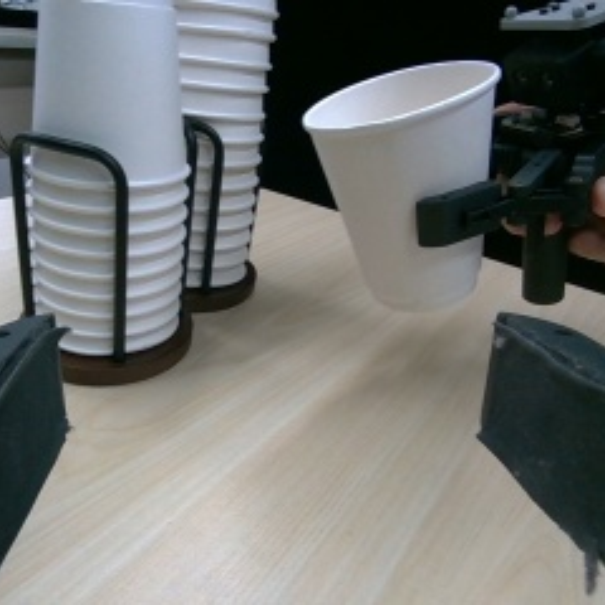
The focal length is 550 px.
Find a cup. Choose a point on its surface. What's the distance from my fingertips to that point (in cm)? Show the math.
Where the fingertips would meet: pixel (277, 339), depth ≈ 11.4 cm
Cup: pixel (399, 129), depth ≈ 22.9 cm
Ahead = object depth - fingertip depth = 22.9 - 11.4 = 11.5 cm
Right of the fingertips ≈ 6.1 cm
Down from the fingertips ≈ -8.0 cm
Distance = √(ahead² + right² + down²) = √(11.5² + 6.1² + (-8.0)²) = 15.3 cm
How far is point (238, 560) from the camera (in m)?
0.215
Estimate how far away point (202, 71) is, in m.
0.320
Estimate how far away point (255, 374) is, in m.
0.329
